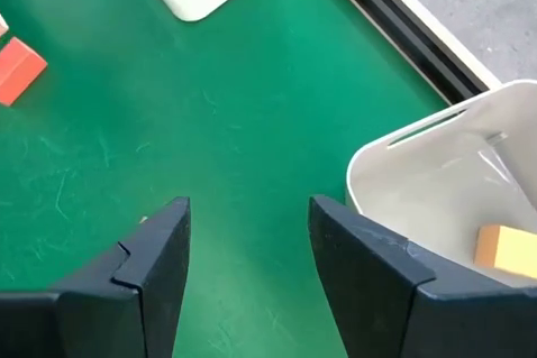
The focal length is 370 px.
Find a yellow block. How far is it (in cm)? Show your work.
Pixel: (512, 250)
Opposite edges: (508, 273), (518, 229)
Span in the image = sqrt((518 - 508)^2 + (273 - 229)^2) = 45 px
Physical span: about 3.0 cm
Depth = focal length * physical span / span in the image = 370 * 3.0 / 45 = 24.7 cm
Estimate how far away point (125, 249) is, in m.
0.072
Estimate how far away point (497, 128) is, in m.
0.267
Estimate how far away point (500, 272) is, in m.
0.260
